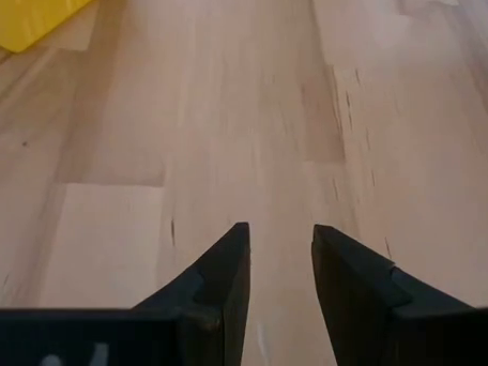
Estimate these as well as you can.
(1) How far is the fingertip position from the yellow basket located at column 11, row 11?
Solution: 155 mm
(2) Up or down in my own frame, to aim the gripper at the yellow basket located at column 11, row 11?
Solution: up
